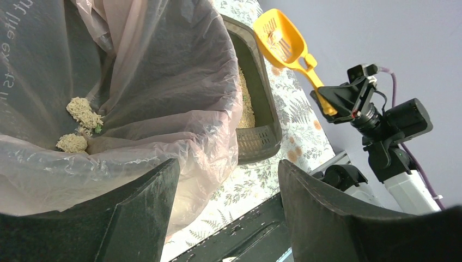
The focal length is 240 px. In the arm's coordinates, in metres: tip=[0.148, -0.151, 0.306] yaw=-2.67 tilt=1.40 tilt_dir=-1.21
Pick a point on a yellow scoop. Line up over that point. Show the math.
Yellow scoop: pixel (281, 43)
Spot straight below the gripper: (201, 177)
Error right in the image ≈ 0.181 m
Error up in the image ≈ 0.318 m
Image right, in the arm's axes = (cos(yaw), sin(yaw)) = (cos(-2.67), sin(-2.67)) = (-0.891, -0.454)
Image up, in the arm's axes = (-sin(yaw), cos(yaw)) = (0.454, -0.891)
Move = error right × image right + error up × image up = 0.181 × (-0.891, -0.454) + 0.318 × (0.454, -0.891) = (-0.017, -0.366) m
Target = tip + move = (0.148, -0.151) + (-0.017, -0.366) = (0.131, -0.517) m
Length of the move = √((-0.017)² + (-0.366)²) = 0.366 m
Lined up already (within 0.02 m)? 0.366 ≥ 0.02, so no
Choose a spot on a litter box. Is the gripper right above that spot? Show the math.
Litter box: pixel (259, 139)
Spot straight below the gripper: (201, 177)
Error right in the image ≈ 0.228 m
Error up in the image ≈ 0.179 m
Image right, in the arm's axes = (cos(yaw), sin(yaw)) = (cos(-2.67), sin(-2.67)) = (-0.891, -0.454)
Image up, in the arm's axes = (-sin(yaw), cos(yaw)) = (0.454, -0.891)
Move = error right × image right + error up × image up = 0.228 × (-0.891, -0.454) + 0.179 × (0.454, -0.891) = (-0.122, -0.263) m
Target = tip + move = (0.148, -0.151) + (-0.122, -0.263) = (0.026, -0.414) m
Length of the move = √((-0.122)² + (-0.263)²) = 0.290 m
Lined up (within 0.02 m)? 0.290 ≥ 0.02, so no
